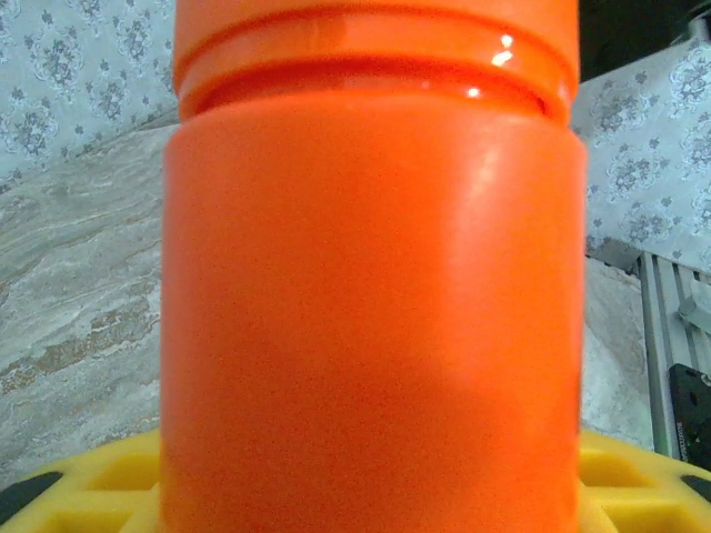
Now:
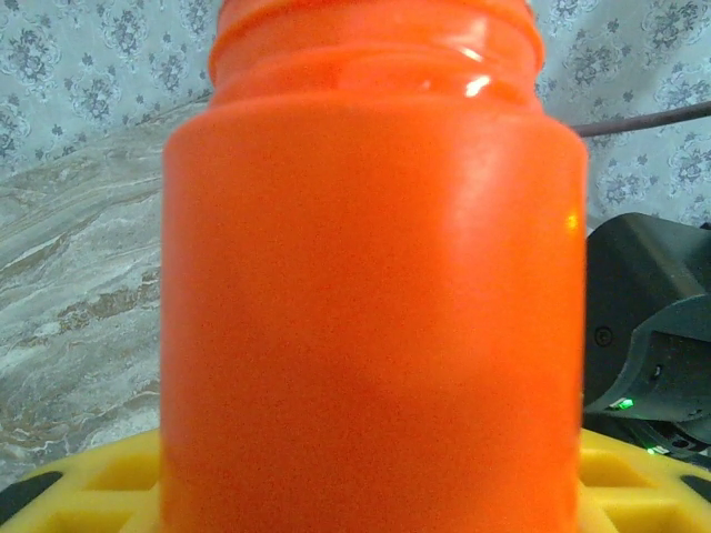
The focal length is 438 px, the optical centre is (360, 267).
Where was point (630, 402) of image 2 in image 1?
hidden
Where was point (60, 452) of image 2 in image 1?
hidden
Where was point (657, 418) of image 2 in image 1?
hidden
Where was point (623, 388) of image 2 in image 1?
hidden
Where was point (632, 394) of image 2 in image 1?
hidden
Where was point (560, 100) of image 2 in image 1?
hidden
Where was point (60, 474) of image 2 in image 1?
on the gripper
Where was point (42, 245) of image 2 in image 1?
out of view
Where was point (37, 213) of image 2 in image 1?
out of view
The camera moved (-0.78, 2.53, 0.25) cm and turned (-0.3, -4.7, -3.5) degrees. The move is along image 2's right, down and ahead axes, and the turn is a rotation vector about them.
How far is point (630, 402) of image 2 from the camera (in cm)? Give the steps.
Match in image 1: hidden, so can't triangulate
Depth: about 13.9 cm
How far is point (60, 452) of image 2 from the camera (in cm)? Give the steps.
Match in image 1: hidden, so can't triangulate
Depth: about 28.4 cm
